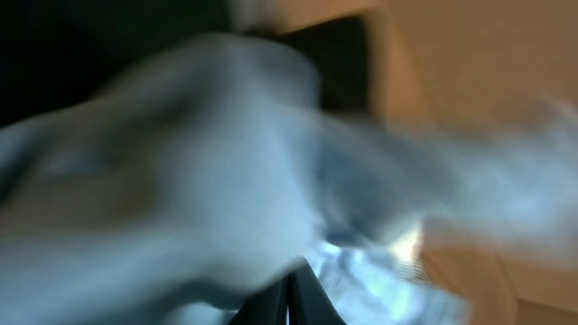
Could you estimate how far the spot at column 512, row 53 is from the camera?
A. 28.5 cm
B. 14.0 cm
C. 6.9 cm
A
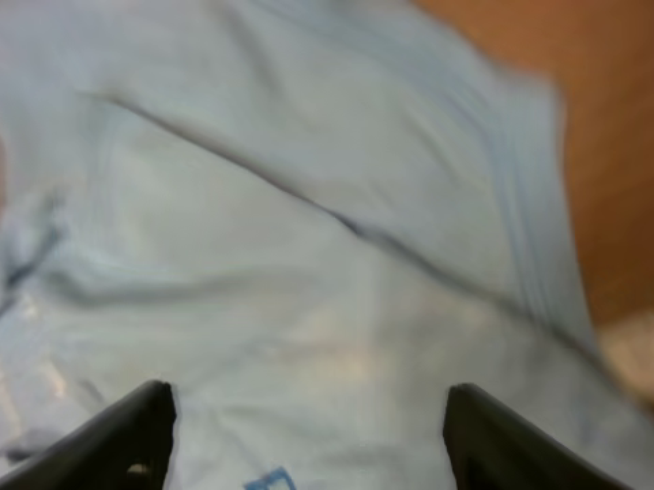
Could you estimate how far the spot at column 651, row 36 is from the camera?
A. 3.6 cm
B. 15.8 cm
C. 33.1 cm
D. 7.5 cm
B
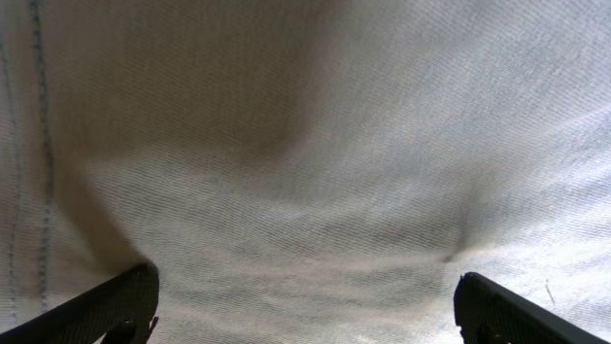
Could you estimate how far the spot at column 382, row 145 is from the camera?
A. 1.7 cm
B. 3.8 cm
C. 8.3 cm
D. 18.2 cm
C
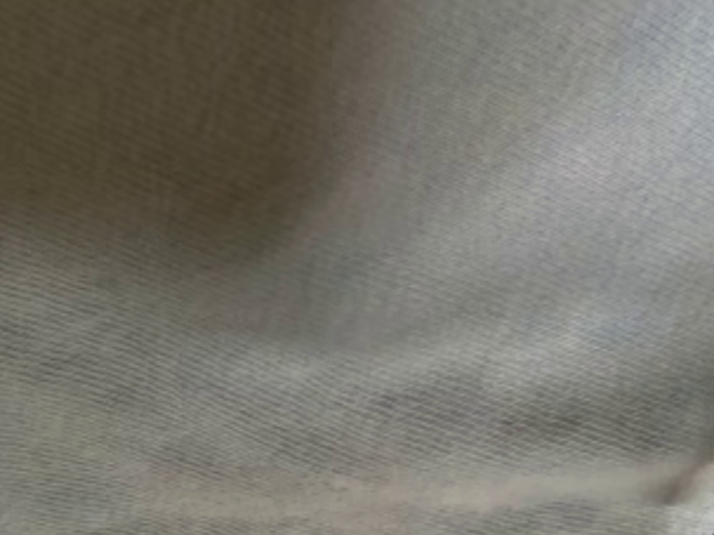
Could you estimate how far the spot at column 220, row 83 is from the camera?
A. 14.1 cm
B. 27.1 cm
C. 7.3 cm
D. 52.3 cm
C
